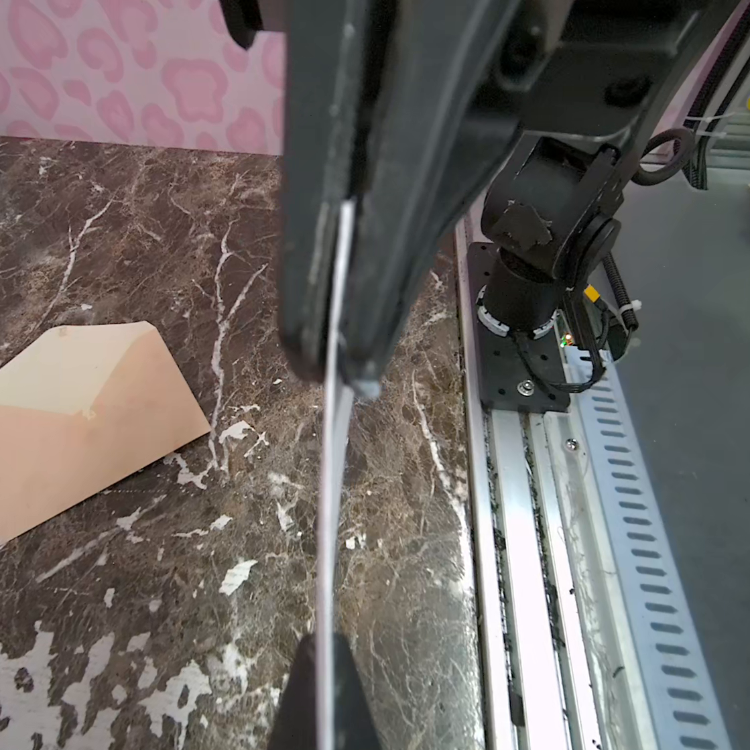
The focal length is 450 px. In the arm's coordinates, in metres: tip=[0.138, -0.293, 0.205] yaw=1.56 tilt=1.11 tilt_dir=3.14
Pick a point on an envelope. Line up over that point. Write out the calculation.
Envelope: at (85, 409)
Going straight down, the gripper lands at: (322, 726)
Gap right in the picture ≈ -0.182 m
Gap up in the picture ≈ 0.194 m
Picture right, in the arm's axes = (cos(yaw), sin(yaw)) = (cos(1.56), sin(1.56)) = (0.011, 1.000)
Picture up, in the arm's axes = (-sin(yaw), cos(yaw)) = (-1.000, 0.011)
Move = gap right × picture right + gap up × picture up = -0.182 × (0.011, 1.000) + 0.194 × (-1.000, 0.011) = (-0.196, -0.180) m
Goal = tip + move = (0.138, -0.293) + (-0.196, -0.180) = (-0.058, -0.473) m
Distance to move = √((-0.196)² + (-0.180)²) = 0.266 m
Lined up to begin with (within 0.02 m)? 0.266 ≥ 0.02, so no
